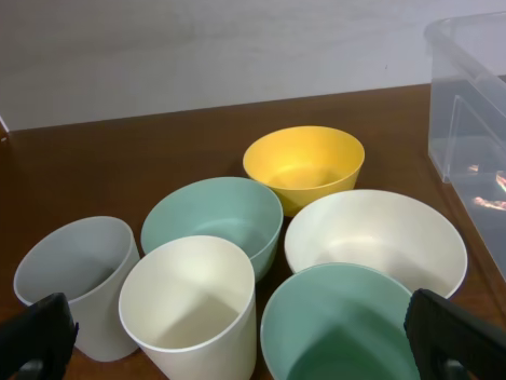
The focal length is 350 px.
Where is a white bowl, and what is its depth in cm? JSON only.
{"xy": [368, 228], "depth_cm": 29.6}
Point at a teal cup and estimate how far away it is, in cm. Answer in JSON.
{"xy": [227, 207], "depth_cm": 34.6}
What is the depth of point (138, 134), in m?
0.570
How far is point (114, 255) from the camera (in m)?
0.263
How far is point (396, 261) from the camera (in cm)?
28.0
